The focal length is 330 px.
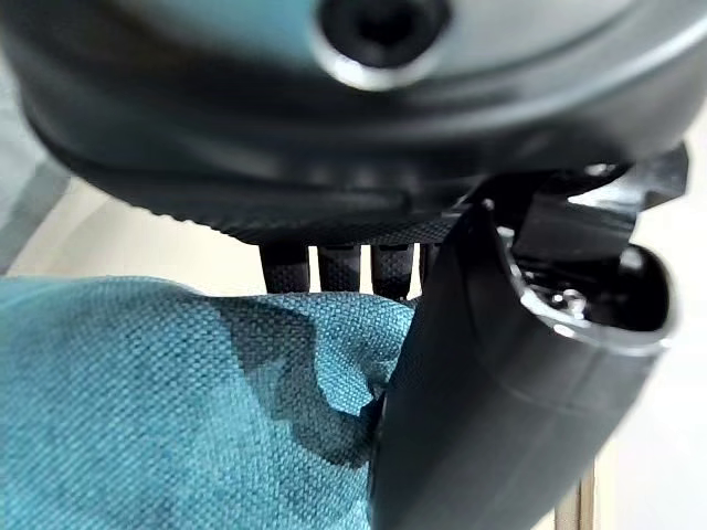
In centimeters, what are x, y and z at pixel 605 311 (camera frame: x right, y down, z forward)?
(4.9, 0.7, 6.9)

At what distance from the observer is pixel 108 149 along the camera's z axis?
65mm

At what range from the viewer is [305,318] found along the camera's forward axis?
10.1 cm

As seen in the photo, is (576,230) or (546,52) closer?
(546,52)

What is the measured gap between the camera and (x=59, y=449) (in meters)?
0.11

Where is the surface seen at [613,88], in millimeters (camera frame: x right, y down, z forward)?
(37, -29, 51)

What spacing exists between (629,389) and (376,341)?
0.192 feet

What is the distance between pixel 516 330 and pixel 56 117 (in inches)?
3.70

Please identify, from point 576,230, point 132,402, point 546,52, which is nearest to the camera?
point 546,52

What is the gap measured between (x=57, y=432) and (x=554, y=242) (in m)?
0.16

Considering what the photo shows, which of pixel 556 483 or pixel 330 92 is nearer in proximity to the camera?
pixel 330 92

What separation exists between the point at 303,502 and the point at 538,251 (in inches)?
3.52

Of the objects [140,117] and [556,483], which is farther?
[556,483]

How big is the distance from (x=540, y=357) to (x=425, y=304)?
26 millimetres

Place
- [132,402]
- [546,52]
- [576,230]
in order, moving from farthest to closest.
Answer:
[132,402] → [576,230] → [546,52]

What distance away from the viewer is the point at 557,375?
2.59 inches

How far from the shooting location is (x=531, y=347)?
2.51 inches

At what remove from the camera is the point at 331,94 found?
5.2 cm

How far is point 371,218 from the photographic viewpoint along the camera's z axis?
2.99 inches

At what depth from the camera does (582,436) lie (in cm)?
7.2

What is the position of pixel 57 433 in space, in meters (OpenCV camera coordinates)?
(-0.103, 0.051, 0.109)

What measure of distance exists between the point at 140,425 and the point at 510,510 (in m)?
0.11

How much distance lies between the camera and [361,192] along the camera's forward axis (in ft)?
0.22
